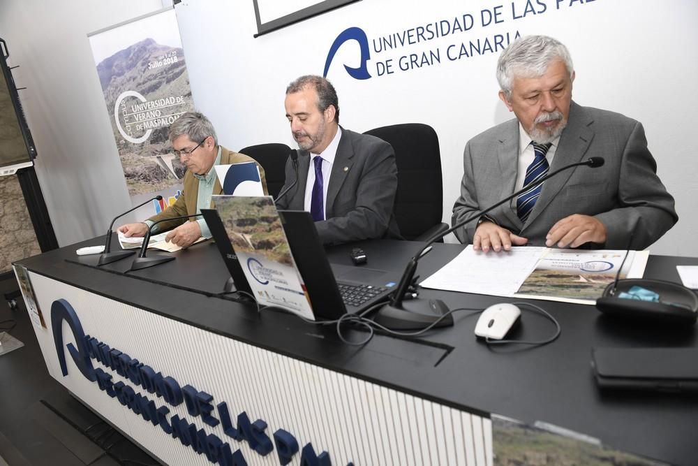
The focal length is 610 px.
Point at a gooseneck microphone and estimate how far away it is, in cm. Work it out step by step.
Position in the image: (438, 306)
Edge pixels: (382, 325), (602, 157)
Span in pixels = √((602 − 382)² + (325 − 157)²) = 277 px
True span ≈ 47.6 cm
Distance from the camera = focal length × true span / span in pixels = 610 × 47.6 / 277 = 104.8 cm
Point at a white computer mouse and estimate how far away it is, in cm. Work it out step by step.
Position in the image: (497, 321)
Edge pixels: (475, 334), (518, 308)
Span in pixels = √((518 − 475)² + (334 − 308)²) = 50 px
True span ≈ 7.8 cm
Distance from the camera = focal length × true span / span in pixels = 610 × 7.8 / 50 = 95.2 cm
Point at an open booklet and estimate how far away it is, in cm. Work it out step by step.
Position in the image: (539, 272)
Edge pixels: (421, 282), (643, 270)
Span in pixels = √((643 − 421)² + (282 − 270)²) = 222 px
True span ≈ 42.3 cm
Distance from the camera = focal length × true span / span in pixels = 610 × 42.3 / 222 = 116.2 cm
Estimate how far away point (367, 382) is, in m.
0.937
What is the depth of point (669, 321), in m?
0.896
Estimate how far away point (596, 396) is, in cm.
79.0
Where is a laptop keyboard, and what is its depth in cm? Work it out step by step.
Position in the image: (358, 293)
Edge pixels: (340, 293), (387, 288)
Span in pixels = √((387 − 340)² + (293 − 288)²) = 47 px
True span ≈ 9.1 cm
Distance from the camera = focal length × true span / span in pixels = 610 × 9.1 / 47 = 118.1 cm
